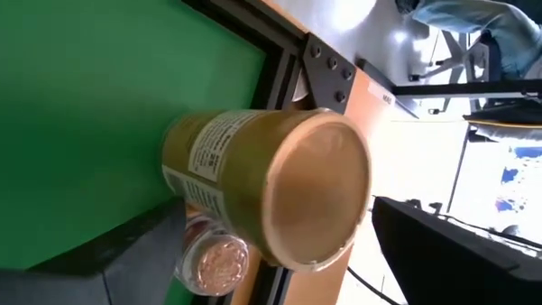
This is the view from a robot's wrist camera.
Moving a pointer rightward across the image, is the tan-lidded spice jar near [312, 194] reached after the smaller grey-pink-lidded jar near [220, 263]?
yes

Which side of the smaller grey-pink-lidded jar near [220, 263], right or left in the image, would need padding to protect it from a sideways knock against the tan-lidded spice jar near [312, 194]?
right

